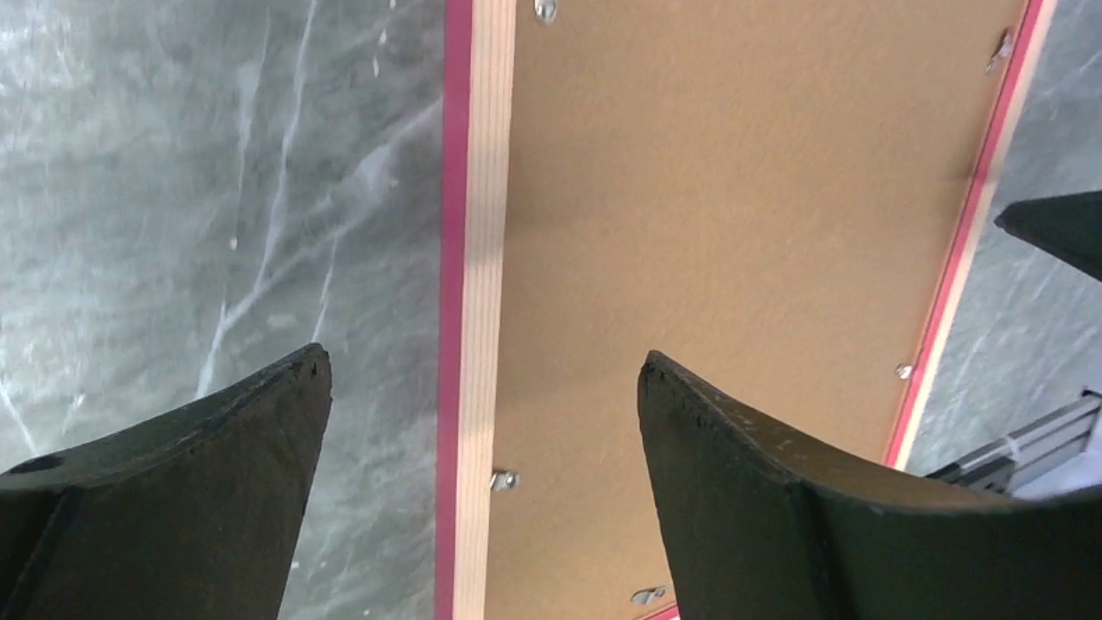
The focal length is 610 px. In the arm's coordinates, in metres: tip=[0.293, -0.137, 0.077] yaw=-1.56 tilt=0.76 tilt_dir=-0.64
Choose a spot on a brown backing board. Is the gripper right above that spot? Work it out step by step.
Brown backing board: at (754, 88)
Where the gripper would land: (391, 285)
Offset right in the image: about 0.151 m
Offset up in the image: about 0.065 m
Image right, in the arm's axes = (cos(yaw), sin(yaw)) = (cos(-1.56), sin(-1.56)) = (0.011, -1.000)
Image up, in the arm's axes = (-sin(yaw), cos(yaw)) = (1.000, 0.011)
Move = offset right * image right + offset up * image up = 0.151 * (0.011, -1.000) + 0.065 * (1.000, 0.011) = (0.067, -0.150) m
Target = tip + move = (0.293, -0.137) + (0.067, -0.150) = (0.360, -0.287) m
Length of the move = sqrt(0.067^2 + (-0.150)^2) = 0.164 m
Lined up (within 0.02 m)? 0.164 >= 0.02, so no
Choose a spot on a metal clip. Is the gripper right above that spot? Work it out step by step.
Metal clip: at (545, 2)
Where the gripper would land: (391, 285)
Offset right in the image: about 0.050 m
Offset up in the image: about 0.090 m
Image right, in the arm's axes = (cos(yaw), sin(yaw)) = (cos(-1.56), sin(-1.56)) = (0.011, -1.000)
Image up, in the arm's axes = (-sin(yaw), cos(yaw)) = (1.000, 0.011)
Move = offset right * image right + offset up * image up = 0.050 * (0.011, -1.000) + 0.090 * (1.000, 0.011) = (0.091, -0.049) m
Target = tip + move = (0.293, -0.137) + (0.091, -0.049) = (0.384, -0.186) m
Length of the move = sqrt(0.091^2 + (-0.049)^2) = 0.103 m
Lined up (within 0.02 m)? 0.103 >= 0.02, so no
